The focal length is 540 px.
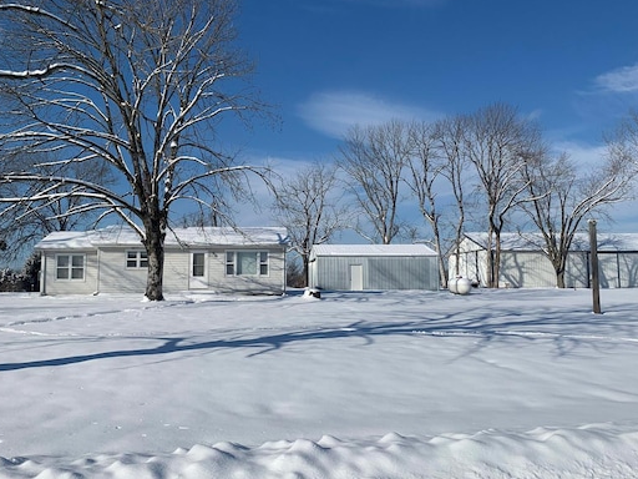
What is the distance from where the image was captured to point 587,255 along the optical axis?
38613 mm

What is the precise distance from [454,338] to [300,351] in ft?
9.35

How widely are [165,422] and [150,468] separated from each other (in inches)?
53.4

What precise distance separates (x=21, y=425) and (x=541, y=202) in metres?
37.2

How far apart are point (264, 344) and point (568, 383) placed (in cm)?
436

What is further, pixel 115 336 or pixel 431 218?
pixel 431 218

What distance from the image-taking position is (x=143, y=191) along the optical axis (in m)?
19.5

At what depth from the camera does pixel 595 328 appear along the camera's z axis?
1067 centimetres

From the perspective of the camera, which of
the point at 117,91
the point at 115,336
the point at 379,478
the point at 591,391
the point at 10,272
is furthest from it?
the point at 10,272

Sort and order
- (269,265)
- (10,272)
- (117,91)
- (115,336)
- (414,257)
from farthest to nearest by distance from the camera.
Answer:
(10,272), (414,257), (269,265), (117,91), (115,336)

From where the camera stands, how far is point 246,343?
855cm

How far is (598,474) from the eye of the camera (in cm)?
313

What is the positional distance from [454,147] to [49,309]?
29.4 m

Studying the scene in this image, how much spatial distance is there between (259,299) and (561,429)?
737 inches

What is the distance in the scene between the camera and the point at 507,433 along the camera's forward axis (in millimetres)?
3786

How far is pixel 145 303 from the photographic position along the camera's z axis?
1815 centimetres

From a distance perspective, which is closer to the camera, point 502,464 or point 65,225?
point 502,464

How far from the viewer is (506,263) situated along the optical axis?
38683 millimetres

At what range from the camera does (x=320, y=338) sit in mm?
9043

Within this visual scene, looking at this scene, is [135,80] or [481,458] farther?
[135,80]

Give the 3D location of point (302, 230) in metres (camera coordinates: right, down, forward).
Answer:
(-1.40, -0.78, 45.33)

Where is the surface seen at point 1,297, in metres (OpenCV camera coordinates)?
(-15.32, 2.80, 26.23)

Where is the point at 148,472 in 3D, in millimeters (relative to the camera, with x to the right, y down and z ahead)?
(-960, 1313, 3056)
